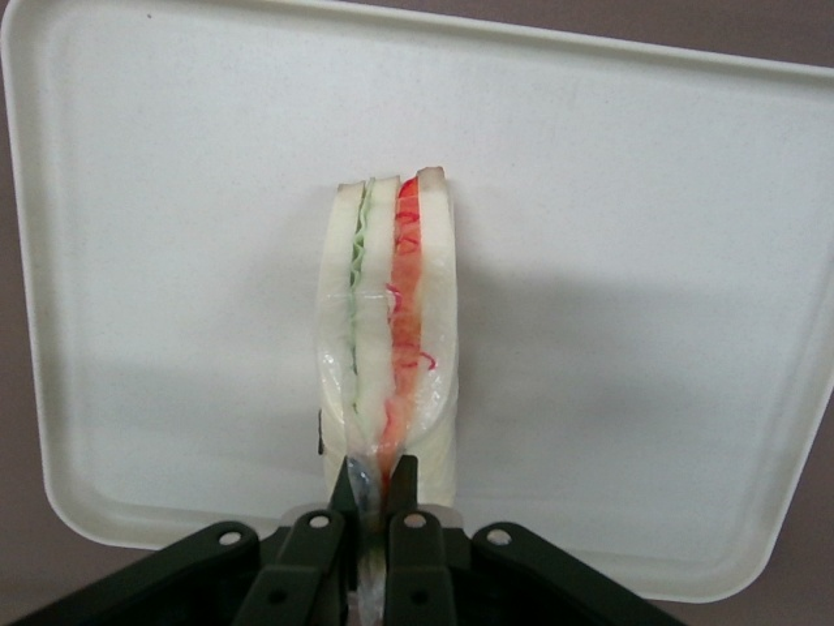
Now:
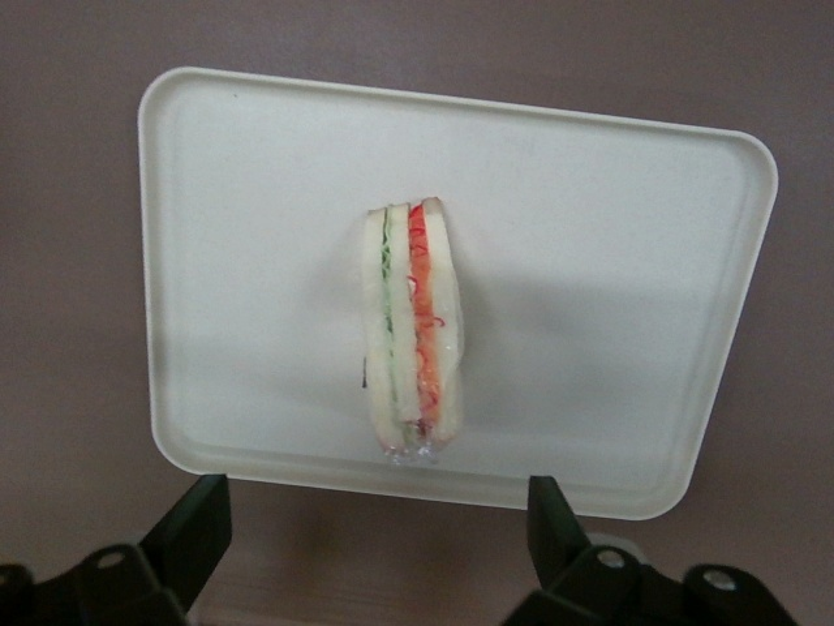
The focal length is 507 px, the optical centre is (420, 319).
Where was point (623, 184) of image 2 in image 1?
[697, 152]
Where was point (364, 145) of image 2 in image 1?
[335, 92]
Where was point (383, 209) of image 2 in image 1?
[361, 183]
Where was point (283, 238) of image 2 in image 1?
[222, 223]
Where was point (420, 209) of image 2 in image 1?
[414, 184]
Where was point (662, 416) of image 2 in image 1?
[735, 467]
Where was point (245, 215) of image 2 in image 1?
[169, 191]
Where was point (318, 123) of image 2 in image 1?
[270, 58]
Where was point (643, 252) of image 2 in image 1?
[720, 247]
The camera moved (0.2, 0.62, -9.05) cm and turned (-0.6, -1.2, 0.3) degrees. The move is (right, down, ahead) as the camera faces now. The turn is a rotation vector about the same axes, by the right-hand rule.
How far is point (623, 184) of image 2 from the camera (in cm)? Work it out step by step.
Match in image 1: (697, 152)
Lens distortion: small
Corrected for the turn = (697, 152) rotated by (0.6, 1.2, -0.3) degrees = (711, 143)
Disparity in x = 711 - 623 = 88 px
Pixels from centre = 711 - 420 = 291 px
Depth = (focal length × move right - pixels from centre × move ahead) / disparity = (507 × 0.2 - 291 × (-9.05)) / 88 = (101.4 - (-2633.55)) / 88 = 2734.95 / 88 = 31.1 cm
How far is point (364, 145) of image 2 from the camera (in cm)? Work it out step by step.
Match in image 1: (335, 92)
Lens distortion: small
Corrected for the turn = (335, 92) rotated by (0.6, 1.2, -0.3) degrees = (344, 87)
Disparity in y = 87 - 145 = -58 px
Pixels from centre = 87 - 319 = -232 px
Depth = (focal length × move down - pixels from centre × move ahead) / disparity = (507 × 0.62 - (-232) × (-9.05)) / (-58) = (314.34 - 2099.6) / (-58) = -1785.26 / (-58) = 30.8 cm
